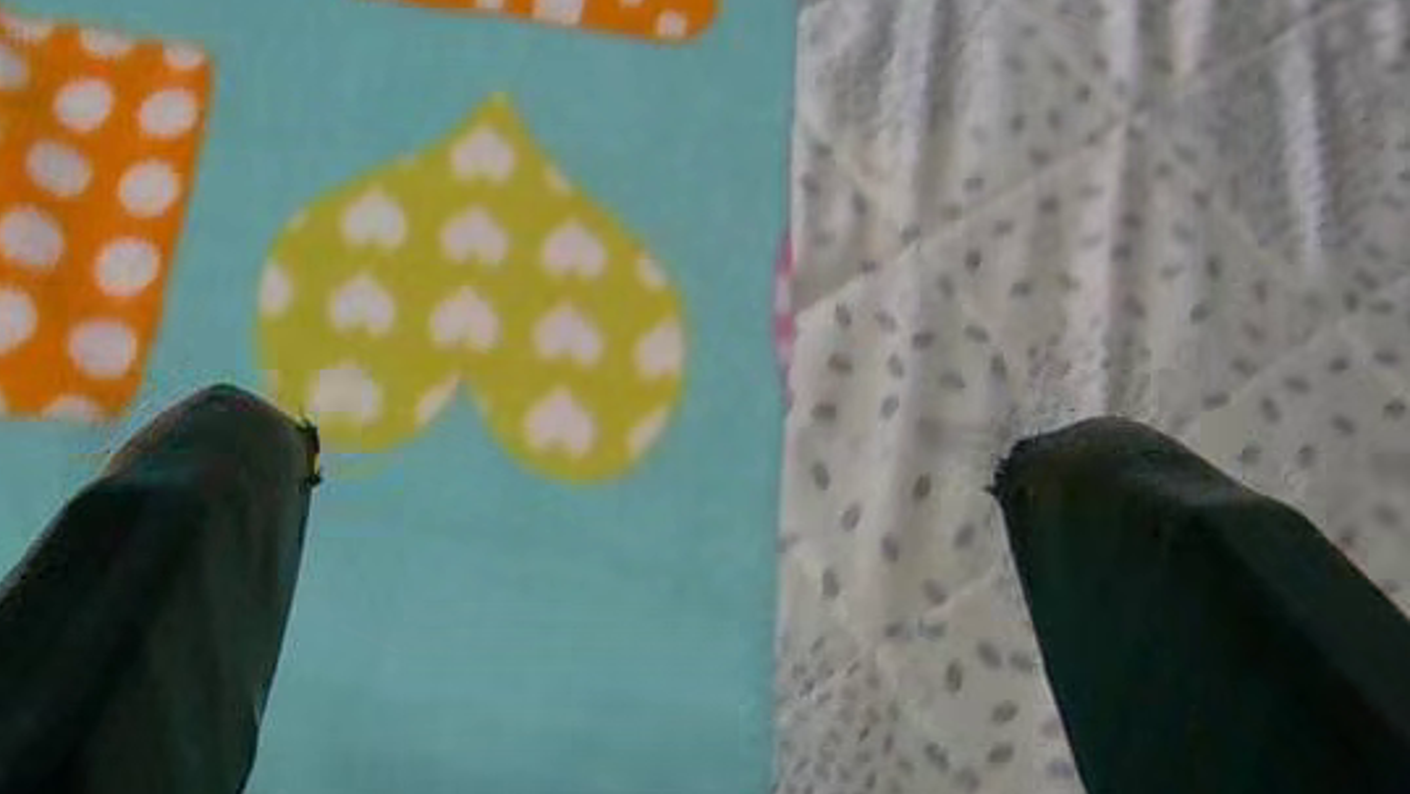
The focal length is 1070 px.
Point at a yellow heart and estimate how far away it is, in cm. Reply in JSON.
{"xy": [457, 265], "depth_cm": 32.8}
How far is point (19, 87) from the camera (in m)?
0.334
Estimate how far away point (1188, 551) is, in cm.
7.4
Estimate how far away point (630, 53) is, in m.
0.361
